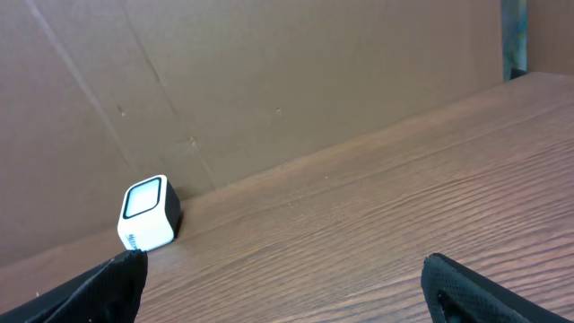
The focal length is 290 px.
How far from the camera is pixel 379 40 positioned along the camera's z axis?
579mm

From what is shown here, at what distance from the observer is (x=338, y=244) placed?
1.219ft

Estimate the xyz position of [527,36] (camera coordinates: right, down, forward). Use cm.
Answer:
(50.9, -25.9, 60.2)

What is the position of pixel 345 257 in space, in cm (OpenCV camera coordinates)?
(7.3, 11.7, 34.7)

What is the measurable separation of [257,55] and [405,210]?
393 mm

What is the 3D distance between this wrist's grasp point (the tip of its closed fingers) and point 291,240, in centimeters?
32.5

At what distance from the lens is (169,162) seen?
63.9 centimetres

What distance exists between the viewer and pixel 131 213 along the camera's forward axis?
0.523 meters

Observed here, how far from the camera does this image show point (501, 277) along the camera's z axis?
262 mm

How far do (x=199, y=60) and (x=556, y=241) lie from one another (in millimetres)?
580

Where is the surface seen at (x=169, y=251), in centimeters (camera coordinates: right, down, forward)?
(-19.5, 15.6, 49.4)

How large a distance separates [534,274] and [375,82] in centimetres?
44.4

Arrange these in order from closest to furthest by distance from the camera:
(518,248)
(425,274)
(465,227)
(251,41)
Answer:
(425,274)
(518,248)
(465,227)
(251,41)

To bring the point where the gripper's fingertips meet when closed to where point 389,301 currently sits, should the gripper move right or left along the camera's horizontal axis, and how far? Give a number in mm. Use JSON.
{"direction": "right", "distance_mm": 102}

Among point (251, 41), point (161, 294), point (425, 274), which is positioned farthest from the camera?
point (251, 41)

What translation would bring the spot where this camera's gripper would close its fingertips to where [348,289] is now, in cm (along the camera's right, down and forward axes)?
(6.8, 10.2, 21.2)

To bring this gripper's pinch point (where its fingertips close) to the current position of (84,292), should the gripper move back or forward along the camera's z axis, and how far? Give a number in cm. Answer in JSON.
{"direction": "back", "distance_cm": 2.7}

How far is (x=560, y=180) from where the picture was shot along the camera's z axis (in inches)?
13.25

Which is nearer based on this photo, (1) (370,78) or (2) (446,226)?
(2) (446,226)

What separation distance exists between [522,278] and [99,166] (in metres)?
0.723

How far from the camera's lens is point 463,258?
0.291 m

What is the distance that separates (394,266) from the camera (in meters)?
0.313

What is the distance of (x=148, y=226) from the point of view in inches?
19.61

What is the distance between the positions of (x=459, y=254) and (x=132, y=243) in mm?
497

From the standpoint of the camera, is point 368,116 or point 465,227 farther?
point 368,116

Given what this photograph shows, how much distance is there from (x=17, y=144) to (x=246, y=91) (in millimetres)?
485

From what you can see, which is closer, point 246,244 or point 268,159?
point 246,244
